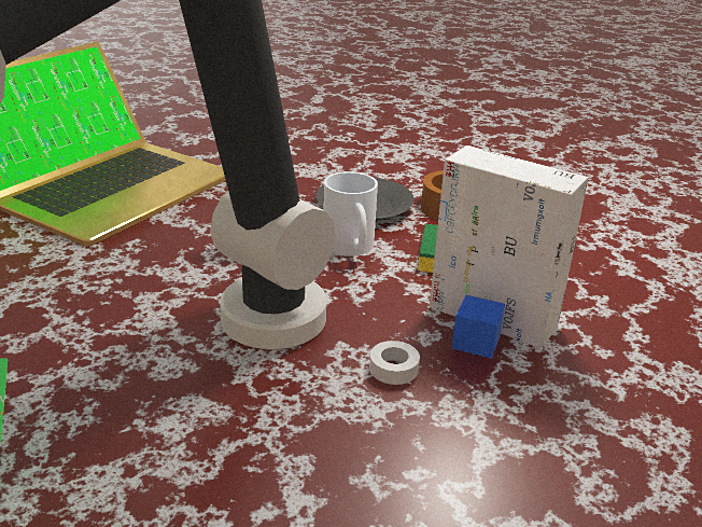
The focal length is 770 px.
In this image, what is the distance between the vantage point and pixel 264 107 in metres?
0.77

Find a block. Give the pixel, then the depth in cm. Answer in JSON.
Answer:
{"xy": [478, 326], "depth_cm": 90.0}

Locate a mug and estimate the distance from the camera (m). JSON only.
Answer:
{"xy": [351, 211], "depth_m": 1.079}

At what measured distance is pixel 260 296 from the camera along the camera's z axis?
90.8 centimetres

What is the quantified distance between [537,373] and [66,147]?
2.860 feet

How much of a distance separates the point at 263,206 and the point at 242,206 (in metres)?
0.02

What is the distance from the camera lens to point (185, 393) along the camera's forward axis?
0.84 m

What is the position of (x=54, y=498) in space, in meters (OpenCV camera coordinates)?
(-0.268, 0.212, 0.712)

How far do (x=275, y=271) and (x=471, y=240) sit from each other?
0.24 metres

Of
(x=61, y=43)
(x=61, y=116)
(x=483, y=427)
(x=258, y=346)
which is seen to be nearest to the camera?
(x=483, y=427)

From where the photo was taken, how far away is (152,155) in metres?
1.37

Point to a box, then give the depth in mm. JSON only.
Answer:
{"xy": [506, 238], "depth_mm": 899}

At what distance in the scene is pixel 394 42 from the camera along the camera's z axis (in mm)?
2205

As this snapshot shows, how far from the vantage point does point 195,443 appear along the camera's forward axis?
2.551 ft

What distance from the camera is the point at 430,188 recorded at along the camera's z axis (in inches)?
47.95

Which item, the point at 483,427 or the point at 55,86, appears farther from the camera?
the point at 55,86

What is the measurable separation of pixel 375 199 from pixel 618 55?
142.6 centimetres

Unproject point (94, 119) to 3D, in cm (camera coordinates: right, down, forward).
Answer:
(-44.9, -25.3, 135.5)

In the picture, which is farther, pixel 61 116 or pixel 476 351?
pixel 61 116

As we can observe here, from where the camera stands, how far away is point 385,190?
1.29 metres
